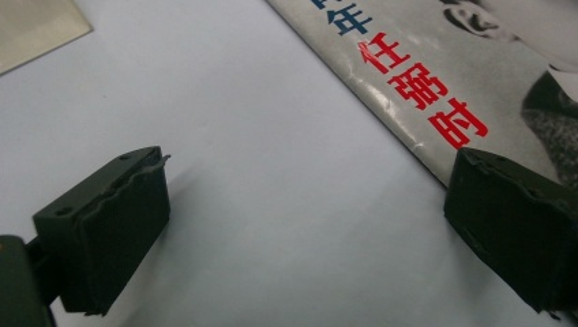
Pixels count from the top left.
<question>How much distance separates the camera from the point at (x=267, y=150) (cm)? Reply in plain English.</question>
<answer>The z-distance from the camera to the point at (x=267, y=150) is 10 cm.</answer>
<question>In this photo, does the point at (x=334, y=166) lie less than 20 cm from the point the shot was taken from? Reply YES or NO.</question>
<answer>YES</answer>
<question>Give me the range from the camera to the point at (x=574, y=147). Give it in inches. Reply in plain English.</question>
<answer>In this image, the depth of the point at (x=574, y=147) is roughly 4 in.</answer>
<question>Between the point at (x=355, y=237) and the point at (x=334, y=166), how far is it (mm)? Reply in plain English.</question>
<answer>The 3D distance between the point at (x=334, y=166) and the point at (x=355, y=237) comes to 25 mm.</answer>
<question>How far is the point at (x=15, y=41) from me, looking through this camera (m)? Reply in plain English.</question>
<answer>Seen from the camera, the point at (x=15, y=41) lies at a depth of 0.12 m.</answer>
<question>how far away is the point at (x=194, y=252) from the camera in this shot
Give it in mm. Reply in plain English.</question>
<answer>From the lens, the point at (x=194, y=252) is about 92 mm away.</answer>
